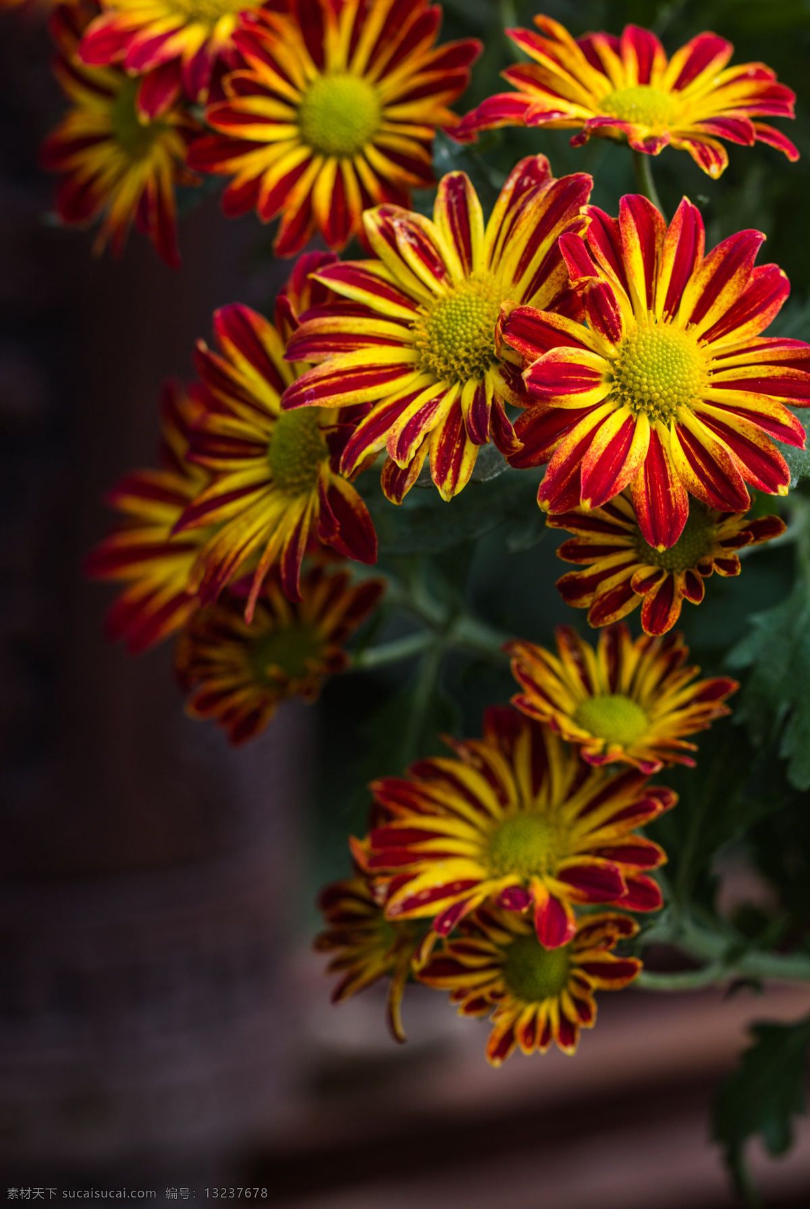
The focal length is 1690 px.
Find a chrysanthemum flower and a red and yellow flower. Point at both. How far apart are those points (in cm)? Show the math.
Chrysanthemum flower: at (638, 93), depth ≈ 27.8 cm
Red and yellow flower: at (265, 467), depth ≈ 28.9 cm
Difference across the image ≈ 8.7 cm
Depth difference = 28.9 − 27.8 = 1.1 cm
Distance = √(difference across the image² + depth difference²) = √(8.7² + 1.1²) = 8.8 cm
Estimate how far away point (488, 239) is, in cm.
26.5
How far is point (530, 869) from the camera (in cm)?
28.0
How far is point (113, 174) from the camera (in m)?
0.344
